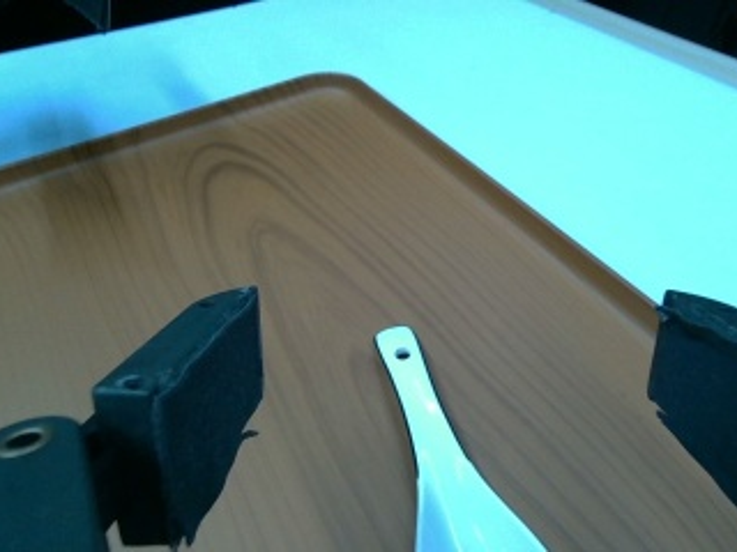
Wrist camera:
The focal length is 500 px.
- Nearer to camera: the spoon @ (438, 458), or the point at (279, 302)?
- The spoon @ (438, 458) is nearer the lens.
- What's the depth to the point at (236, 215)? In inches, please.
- Roughly 11.4 in from the viewpoint.
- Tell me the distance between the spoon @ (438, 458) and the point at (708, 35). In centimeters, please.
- I'd say 150.3 cm.
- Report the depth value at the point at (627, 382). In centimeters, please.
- Maybe 19.5 cm.
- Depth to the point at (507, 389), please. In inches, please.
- Somewhere near 7.8 in.
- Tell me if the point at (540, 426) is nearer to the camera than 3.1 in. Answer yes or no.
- no
